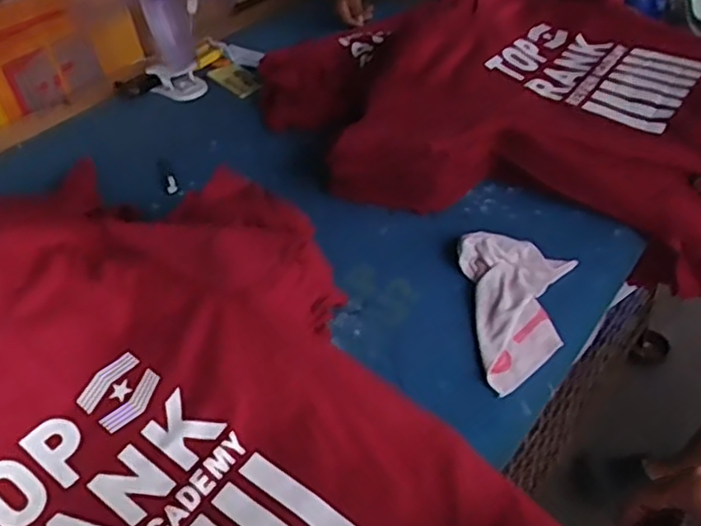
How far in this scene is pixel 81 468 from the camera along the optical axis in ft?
1.943

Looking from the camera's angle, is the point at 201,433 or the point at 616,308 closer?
the point at 201,433

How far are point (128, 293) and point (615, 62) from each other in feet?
3.109

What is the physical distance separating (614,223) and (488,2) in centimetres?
51.0

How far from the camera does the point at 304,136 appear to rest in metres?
1.256

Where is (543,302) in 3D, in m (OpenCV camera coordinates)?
(0.264, 0.054, 0.886)

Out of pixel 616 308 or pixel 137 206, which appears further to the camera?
pixel 616 308

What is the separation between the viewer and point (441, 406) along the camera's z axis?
776 millimetres

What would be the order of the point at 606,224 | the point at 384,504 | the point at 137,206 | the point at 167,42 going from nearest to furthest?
the point at 384,504 < the point at 606,224 < the point at 137,206 < the point at 167,42

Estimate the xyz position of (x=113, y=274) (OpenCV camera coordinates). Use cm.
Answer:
(-25.7, 1.3, 70.2)

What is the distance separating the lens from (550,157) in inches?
39.11

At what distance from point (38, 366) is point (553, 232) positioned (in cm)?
70.9

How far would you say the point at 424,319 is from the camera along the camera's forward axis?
2.850 feet

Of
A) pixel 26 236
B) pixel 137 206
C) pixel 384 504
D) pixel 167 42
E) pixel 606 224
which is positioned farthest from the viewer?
pixel 167 42

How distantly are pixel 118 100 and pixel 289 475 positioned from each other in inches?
44.77

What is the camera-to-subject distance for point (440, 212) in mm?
1038

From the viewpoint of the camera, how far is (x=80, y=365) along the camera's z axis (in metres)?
0.646

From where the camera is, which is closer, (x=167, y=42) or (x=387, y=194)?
(x=387, y=194)

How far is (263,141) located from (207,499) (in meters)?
0.850

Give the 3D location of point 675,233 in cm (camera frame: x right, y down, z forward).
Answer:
(46.1, -4.2, 91.9)

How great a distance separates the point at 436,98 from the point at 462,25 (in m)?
0.240

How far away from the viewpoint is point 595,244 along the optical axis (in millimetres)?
931

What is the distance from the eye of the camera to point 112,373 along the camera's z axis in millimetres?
648
